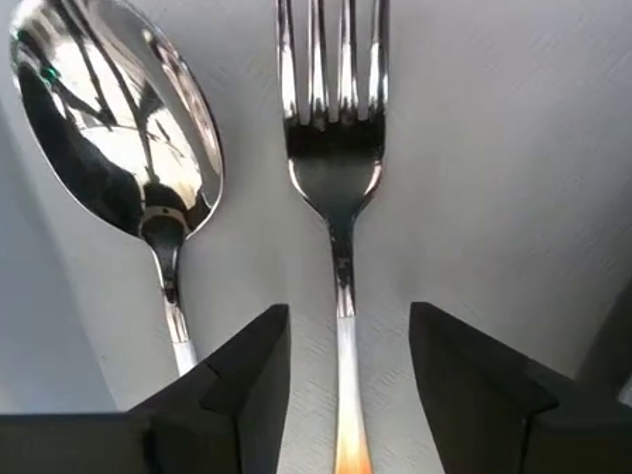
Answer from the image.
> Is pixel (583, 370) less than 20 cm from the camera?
Yes
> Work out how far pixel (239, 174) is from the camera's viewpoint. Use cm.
10.0 cm
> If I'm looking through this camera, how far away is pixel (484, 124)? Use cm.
9.7 cm
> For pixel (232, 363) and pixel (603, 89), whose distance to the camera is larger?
Pixel (603, 89)
